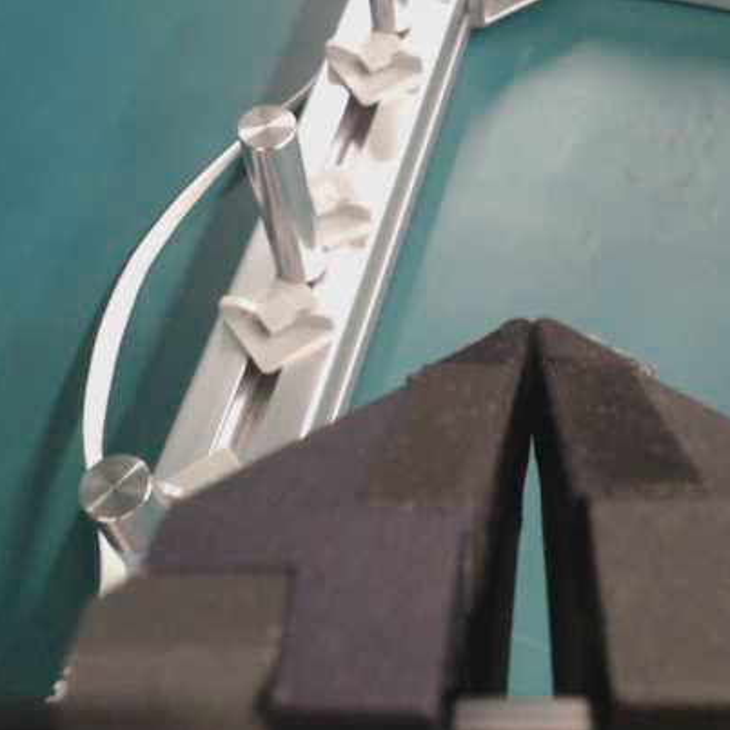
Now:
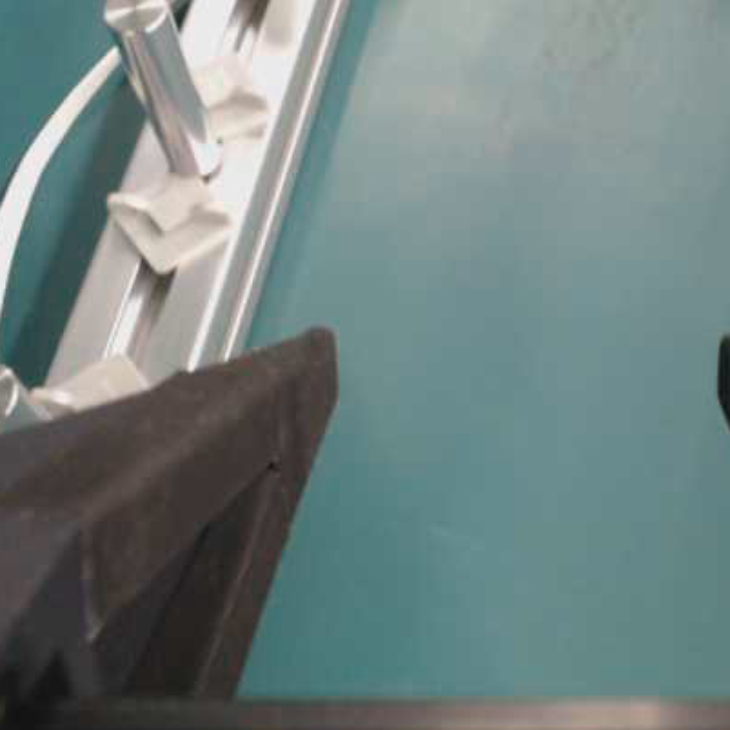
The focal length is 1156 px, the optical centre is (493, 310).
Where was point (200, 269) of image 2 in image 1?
[303, 371]
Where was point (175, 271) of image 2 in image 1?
[279, 372]
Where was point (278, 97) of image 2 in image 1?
[380, 209]
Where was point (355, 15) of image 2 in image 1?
[446, 133]
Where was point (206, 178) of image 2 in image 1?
[311, 284]
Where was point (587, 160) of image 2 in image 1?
[668, 278]
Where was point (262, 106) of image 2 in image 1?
[366, 217]
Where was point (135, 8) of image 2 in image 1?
[266, 126]
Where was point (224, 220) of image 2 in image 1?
[327, 324]
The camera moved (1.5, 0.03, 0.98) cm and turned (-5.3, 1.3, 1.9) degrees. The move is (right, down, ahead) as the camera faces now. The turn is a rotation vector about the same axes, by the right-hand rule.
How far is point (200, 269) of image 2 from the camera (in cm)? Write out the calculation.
Same point in image 1: (303, 371)
Lens distortion: small
Without the rotation = (303, 371) rotated by (5.3, -1.3, -1.9) degrees = (276, 271)
Disparity in x = 276 - 200 = 76 px
Pixels from centre = 276 - 493 = -217 px
Depth = (focal length * move right - pixels from centre * move ahead) / disparity = (1156 * 1.5 - (-217) * 0.98) / 76 = (1734 - (-212.66)) / 76 = 1946.66 / 76 = 25.6 cm
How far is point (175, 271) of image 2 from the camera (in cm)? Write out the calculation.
Same point in image 1: (279, 372)
Lens distortion: small
Without the rotation = (279, 372) rotated by (5.3, -1.3, -1.9) degrees = (252, 273)
Disparity in x = 252 - 175 = 77 px
Pixels from centre = 252 - 493 = -241 px
Depth = (focal length * move right - pixels from centre * move ahead) / disparity = (1156 * 1.5 - (-241) * 0.98) / 77 = (1734 - (-236.18)) / 77 = 1970.18 / 77 = 25.6 cm
